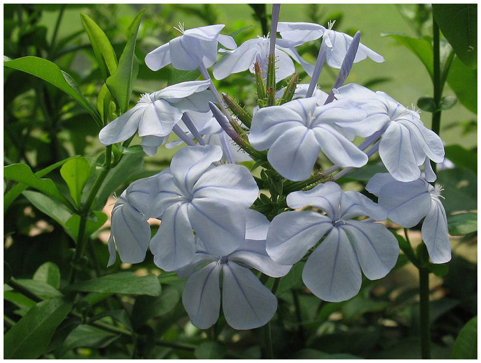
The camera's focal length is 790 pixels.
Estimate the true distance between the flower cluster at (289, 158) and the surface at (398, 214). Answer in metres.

approx 0.029 m

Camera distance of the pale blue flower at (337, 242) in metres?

The pale blue flower at (337, 242) sits about 0.177 m away.

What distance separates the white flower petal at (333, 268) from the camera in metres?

Looks like 0.176 m.

